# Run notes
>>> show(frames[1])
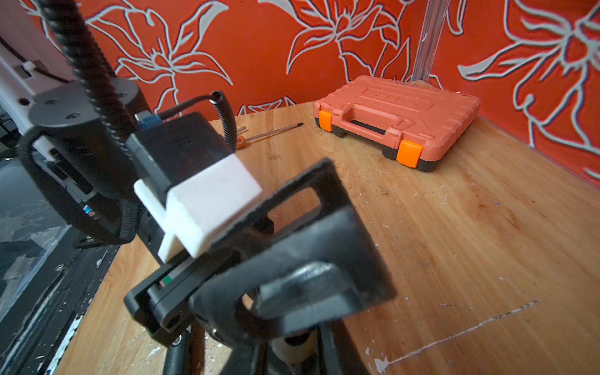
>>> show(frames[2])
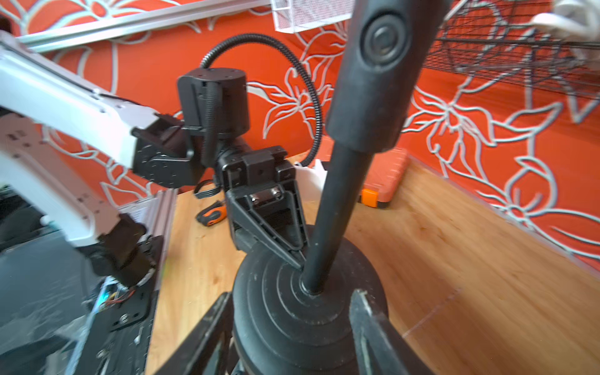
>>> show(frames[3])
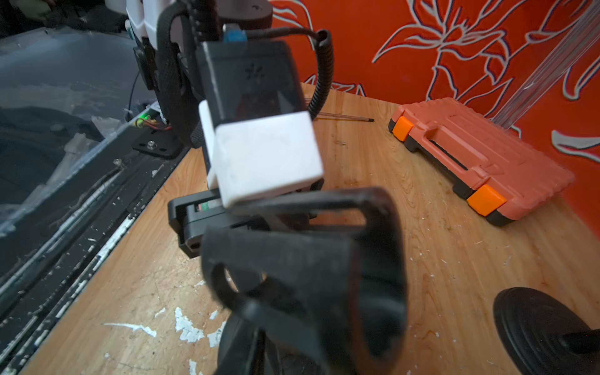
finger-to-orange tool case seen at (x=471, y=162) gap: 0.42 meters
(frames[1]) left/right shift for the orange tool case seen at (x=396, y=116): Right 0.19 meters
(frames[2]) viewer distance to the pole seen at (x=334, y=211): 0.09 meters
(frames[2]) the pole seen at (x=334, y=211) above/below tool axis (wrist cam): Up 0.03 meters
